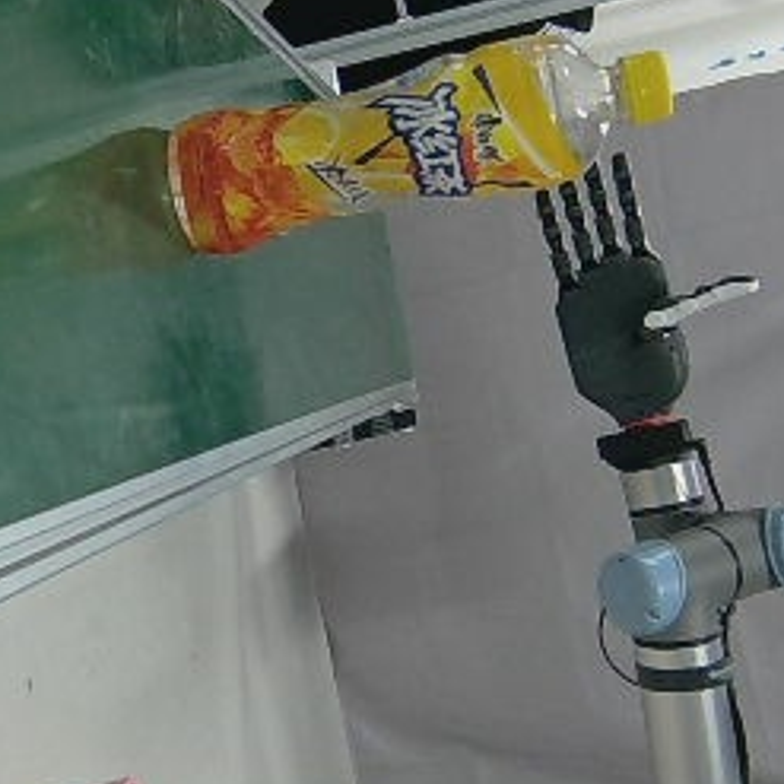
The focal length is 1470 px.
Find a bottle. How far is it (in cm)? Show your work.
Position in the image: (509, 115)
Endpoints: (407, 75), (433, 196)
Apparent size = √((433 - 407)² + (196 - 75)²) = 124 px
Real size ≈ 5.5 cm
Distance = focal length × real size / apparent size = 1470 × 5.5 / 124 = 65.2 cm
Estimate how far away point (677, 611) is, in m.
1.22
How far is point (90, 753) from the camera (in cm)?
96.9
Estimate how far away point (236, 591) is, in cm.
141.7
